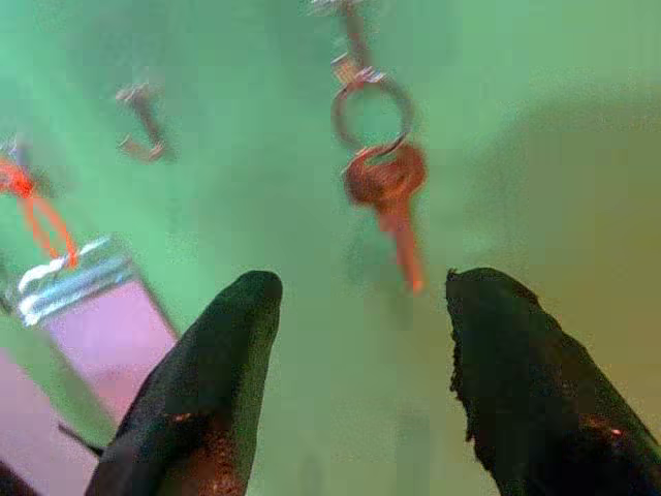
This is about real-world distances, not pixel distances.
Prompt: Distance between pixel (359,61) and pixel (529,298) please
Response: Around 8.1 centimeters.

Prompt: closer one? pixel (539,80) / pixel (181,124)
Response: That would be pixel (539,80).

Prompt: What's the as-the-crow-flies distance from pixel (539,80) to pixel (147,335)?
Response: Around 22.2 centimeters, point to point.

Prompt: Please report the distance between the lens and pixel (147,335).
Response: It's roughly 23.4 centimeters from the lens.

Prompt: distance camera pixel (529,298)
Response: 8.8 centimeters.

Prompt: How far is pixel (480,78) from me, looking through this camera?
Response: Estimated at 11.4 centimeters.

